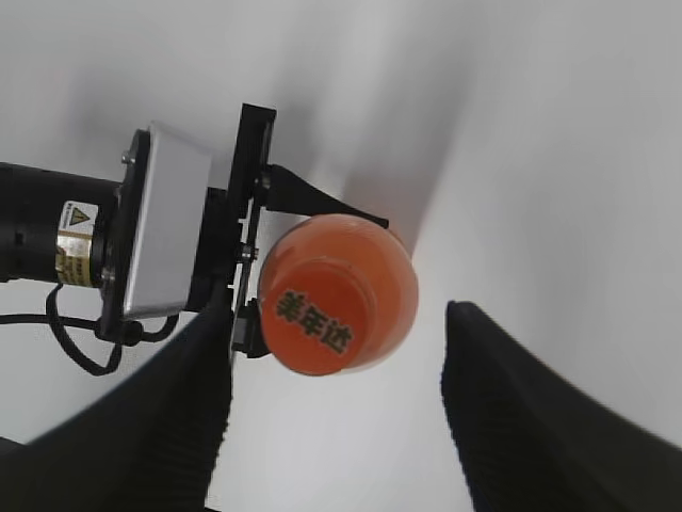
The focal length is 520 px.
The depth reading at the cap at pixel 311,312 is fourteen centimetres.
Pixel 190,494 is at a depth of nine centimetres.
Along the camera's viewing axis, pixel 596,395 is thirty-six centimetres out.
